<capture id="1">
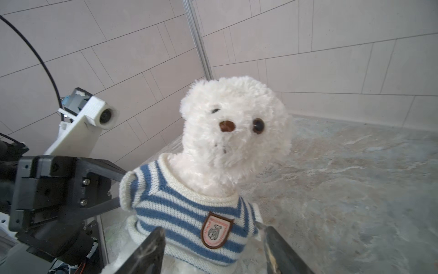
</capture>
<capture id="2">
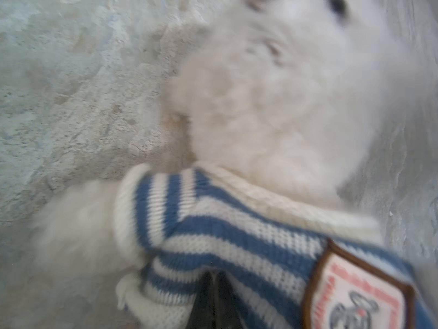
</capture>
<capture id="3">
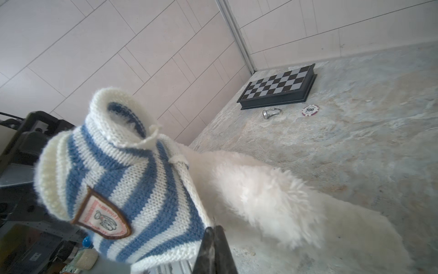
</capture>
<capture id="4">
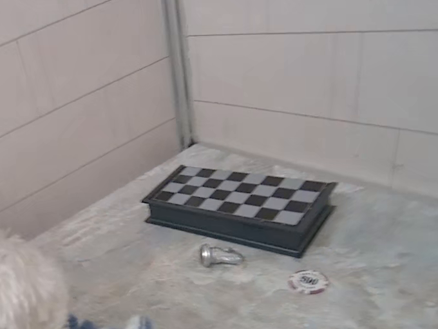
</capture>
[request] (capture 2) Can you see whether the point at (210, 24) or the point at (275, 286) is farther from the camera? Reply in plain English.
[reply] Of the point at (210, 24) and the point at (275, 286), the one sitting further away is the point at (210, 24).
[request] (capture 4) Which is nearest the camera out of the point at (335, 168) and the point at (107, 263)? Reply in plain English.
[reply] Depth-wise, of the point at (335, 168) and the point at (107, 263), the nearer is the point at (107, 263).
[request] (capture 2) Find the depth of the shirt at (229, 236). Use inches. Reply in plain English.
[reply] The camera is separated from the shirt at (229, 236) by 3.0 inches.
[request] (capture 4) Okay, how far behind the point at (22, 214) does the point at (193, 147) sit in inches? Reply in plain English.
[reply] The front-to-back separation from the point at (22, 214) back to the point at (193, 147) is 7.7 inches.
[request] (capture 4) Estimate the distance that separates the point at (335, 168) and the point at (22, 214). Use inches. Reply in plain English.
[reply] The distance separating the point at (335, 168) and the point at (22, 214) is roughly 21.5 inches.
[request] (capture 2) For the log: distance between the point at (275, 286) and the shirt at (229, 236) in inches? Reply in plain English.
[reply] The shirt at (229, 236) lies at a distance from the point at (275, 286) of about 0.9 inches.
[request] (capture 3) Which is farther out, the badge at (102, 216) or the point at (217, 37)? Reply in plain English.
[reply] Between the badge at (102, 216) and the point at (217, 37), the more distant from the lens is the point at (217, 37).
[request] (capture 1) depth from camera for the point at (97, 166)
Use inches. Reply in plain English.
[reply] The point at (97, 166) is at a depth of 6.9 inches.
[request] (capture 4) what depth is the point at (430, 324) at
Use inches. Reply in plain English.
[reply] The depth at the point at (430, 324) is 20.7 inches.
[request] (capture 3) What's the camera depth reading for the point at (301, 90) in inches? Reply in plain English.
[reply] Along the camera's viewing axis, the point at (301, 90) is 17.6 inches out.
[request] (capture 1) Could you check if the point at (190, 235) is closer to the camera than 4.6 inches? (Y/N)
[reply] N
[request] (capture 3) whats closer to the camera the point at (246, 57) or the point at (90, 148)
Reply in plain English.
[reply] In the comparison between the point at (246, 57) and the point at (90, 148), the closer to the camera is the point at (90, 148).
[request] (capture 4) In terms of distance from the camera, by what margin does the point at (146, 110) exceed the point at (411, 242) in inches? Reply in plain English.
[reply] The difference in camera distance, the point at (146, 110) minus the point at (411, 242), is 11.8 inches.
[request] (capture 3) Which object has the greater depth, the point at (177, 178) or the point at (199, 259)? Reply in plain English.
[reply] Comparing the point at (177, 178) with the point at (199, 259), the object at greater depth is the point at (177, 178).
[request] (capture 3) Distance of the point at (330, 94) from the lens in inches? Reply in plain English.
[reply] The distance from the camera to the point at (330, 94) is 16.7 inches.
